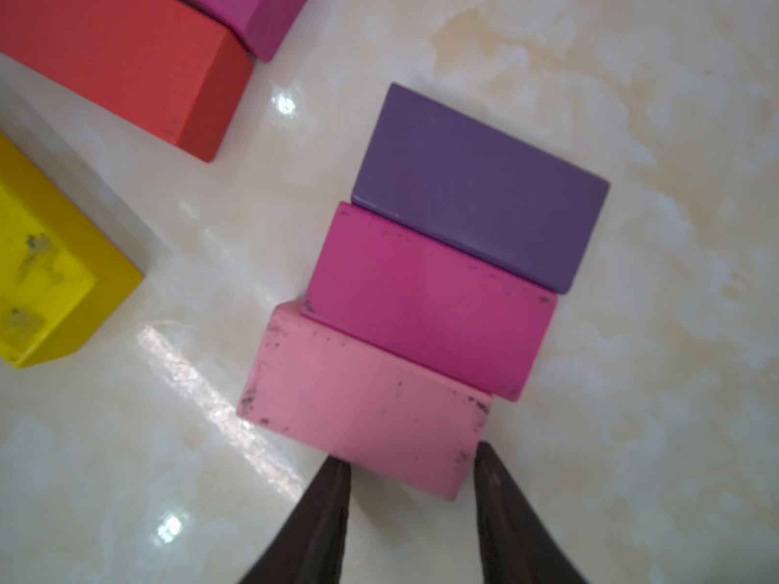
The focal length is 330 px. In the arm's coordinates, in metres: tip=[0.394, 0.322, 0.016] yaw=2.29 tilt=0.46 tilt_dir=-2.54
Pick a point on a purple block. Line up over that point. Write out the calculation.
Purple block: pixel (453, 179)
Spot straight below the gripper: (413, 466)
Gap right in the picture ≈ 0.008 m
Gap up in the picture ≈ 0.074 m
Picture right, in the arm's axes = (cos(yaw), sin(yaw)) = (cos(2.29), sin(2.29)) = (-0.659, 0.752)
Picture up, in the arm's axes = (-sin(yaw), cos(yaw)) = (-0.752, -0.659)
Move = gap right × picture right + gap up × picture up = 0.008 × (-0.659, 0.752) + 0.074 × (-0.752, -0.659) = (-0.061, -0.043) m
New position = tip + move = (0.394, 0.322) + (-0.061, -0.043) = (0.333, 0.279) m
Length of the move = √((-0.061)² + (-0.043)²) = 0.075 m
Already lined up (within 0.02 m)? 0.075 ≥ 0.02, so no
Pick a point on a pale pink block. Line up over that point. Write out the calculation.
Pale pink block: pixel (336, 394)
Spot straight below the gripper: (413, 466)
Gap right in the picture ≈ -0.020 m
Gap up in the picture ≈ 0.024 m
Picture right, in the arm's axes = (cos(yaw), sin(yaw)) = (cos(2.29), sin(2.29)) = (-0.659, 0.752)
Picture up, in the arm's axes = (-sin(yaw), cos(yaw)) = (-0.752, -0.659)
Move = gap right × picture right + gap up × picture up = -0.020 × (-0.659, 0.752) + 0.024 × (-0.752, -0.659) = (-0.005, -0.031) m
New position = tip + move = (0.394, 0.322) + (-0.005, -0.031) = (0.389, 0.291) m
Length of the move = √((-0.005)² + (-0.031)²) = 0.031 m
Already lined up (within 0.02 m)? 0.031 ≥ 0.02, so no
